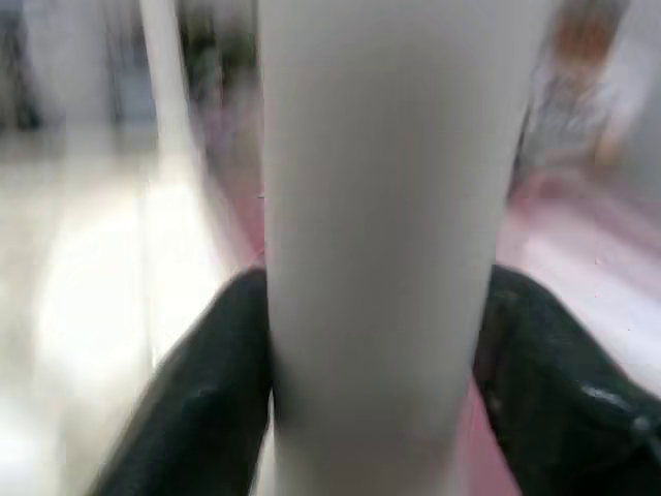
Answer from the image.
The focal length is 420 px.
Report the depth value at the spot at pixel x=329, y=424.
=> 7.0 cm
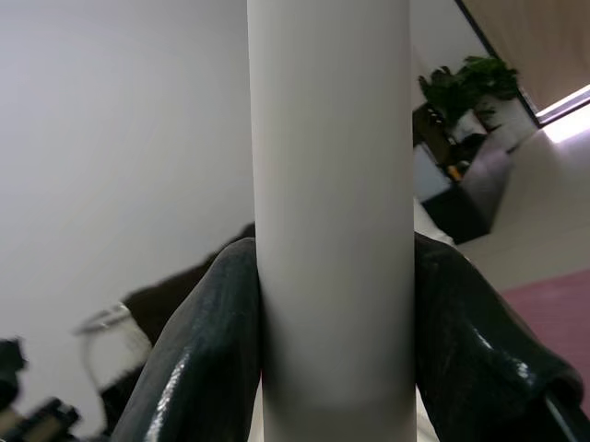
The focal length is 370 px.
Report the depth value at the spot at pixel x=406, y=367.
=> 7.4 cm
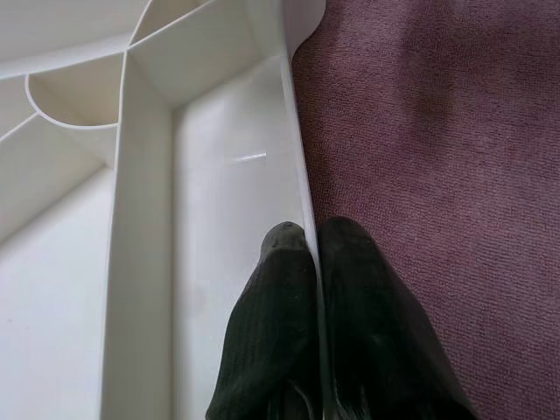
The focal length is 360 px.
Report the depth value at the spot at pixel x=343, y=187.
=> 14.1 cm
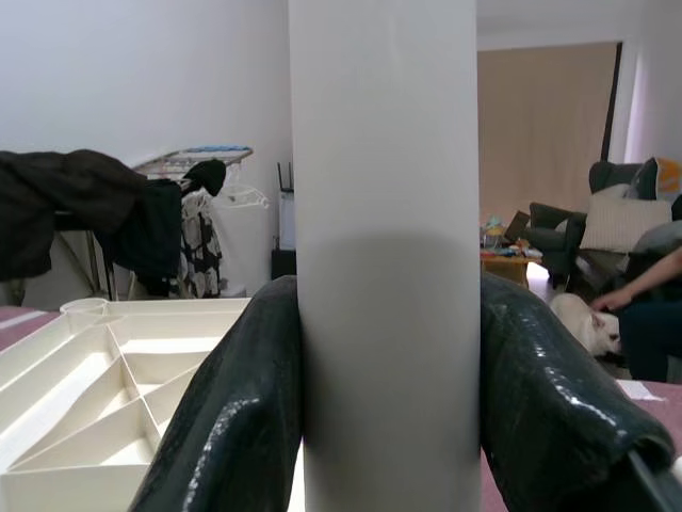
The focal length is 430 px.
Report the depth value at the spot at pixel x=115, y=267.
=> 93.6 cm
